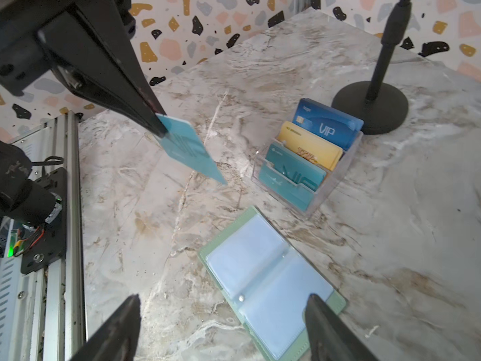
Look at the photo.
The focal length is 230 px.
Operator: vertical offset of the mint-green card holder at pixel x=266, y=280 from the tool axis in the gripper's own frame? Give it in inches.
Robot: down 5
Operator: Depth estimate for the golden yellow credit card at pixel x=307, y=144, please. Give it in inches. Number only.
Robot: 12
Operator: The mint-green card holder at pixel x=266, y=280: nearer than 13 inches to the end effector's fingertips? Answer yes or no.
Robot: Yes
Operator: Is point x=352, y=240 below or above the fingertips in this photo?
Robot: Above
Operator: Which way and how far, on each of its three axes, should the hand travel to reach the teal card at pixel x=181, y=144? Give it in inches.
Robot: left 1, up 1, forward 4
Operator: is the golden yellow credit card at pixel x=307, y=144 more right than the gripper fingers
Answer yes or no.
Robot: Yes
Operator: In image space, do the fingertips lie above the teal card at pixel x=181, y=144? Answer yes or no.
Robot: No
